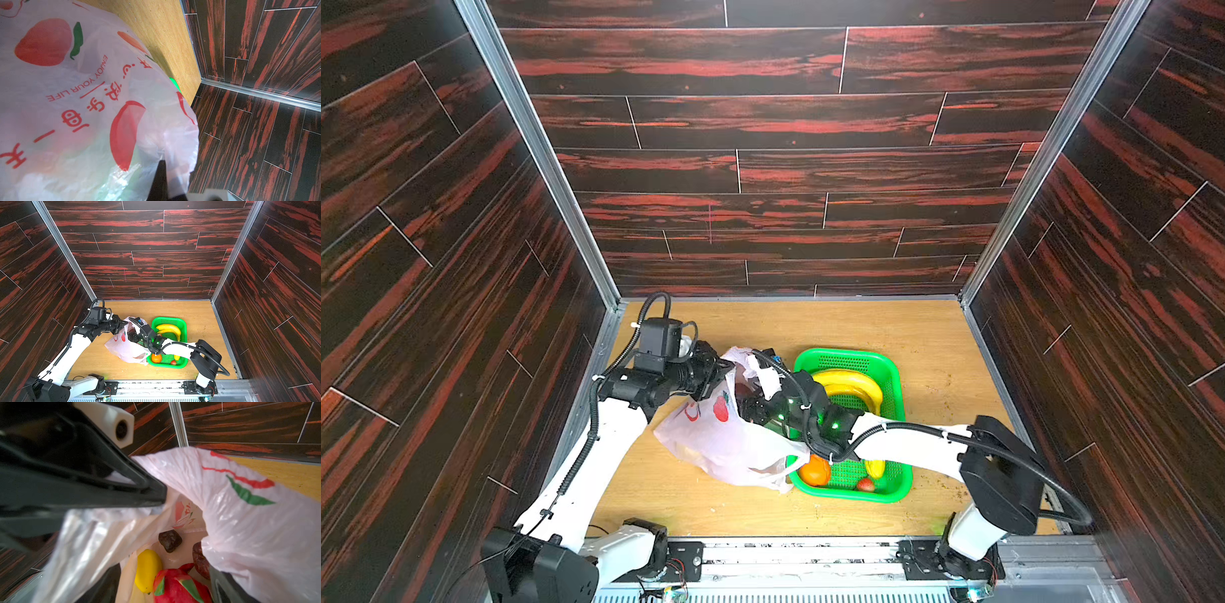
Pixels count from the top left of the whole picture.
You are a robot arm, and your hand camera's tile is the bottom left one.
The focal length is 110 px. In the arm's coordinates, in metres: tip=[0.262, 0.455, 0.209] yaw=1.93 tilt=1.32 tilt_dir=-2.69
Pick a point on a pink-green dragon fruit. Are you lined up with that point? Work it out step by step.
Pink-green dragon fruit: pixel (175, 586)
Going straight down, the gripper lands at: (199, 602)
Offset right in the picture: about -0.022 m
Offset up in the picture: about 0.010 m
Picture right, in the arm's axes = (cos(yaw), sin(yaw)) = (cos(1.93), sin(1.93)) = (-0.352, 0.936)
Picture up, in the arm's axes = (-sin(yaw), cos(yaw)) = (-0.936, -0.352)
Move = offset right * picture right + offset up * picture up = -0.022 * (-0.352, 0.936) + 0.010 * (-0.936, -0.352) = (-0.002, -0.024) m
Target = tip + move = (0.262, 0.455) + (-0.002, -0.024) = (0.260, 0.431) m
Length of the move = sqrt((-0.002)^2 + (-0.024)^2) = 0.024 m
Lined up (within 0.02 m)? 0.024 >= 0.02, so no
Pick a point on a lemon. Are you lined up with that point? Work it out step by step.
Lemon: pixel (147, 570)
Going straight down, the gripper lands at: (199, 602)
Offset right in the picture: about -0.091 m
Offset up in the picture: about 0.050 m
Picture right, in the arm's axes = (cos(yaw), sin(yaw)) = (cos(1.93), sin(1.93)) = (-0.352, 0.936)
Picture up, in the arm's axes = (-sin(yaw), cos(yaw)) = (-0.936, -0.352)
Move = offset right * picture right + offset up * picture up = -0.091 * (-0.352, 0.936) + 0.050 * (-0.936, -0.352) = (-0.015, -0.103) m
Target = tip + move = (0.262, 0.455) + (-0.015, -0.103) = (0.247, 0.352) m
Length of the move = sqrt((-0.015)^2 + (-0.103)^2) = 0.104 m
Lined up (within 0.02 m)? 0.104 >= 0.02, so no
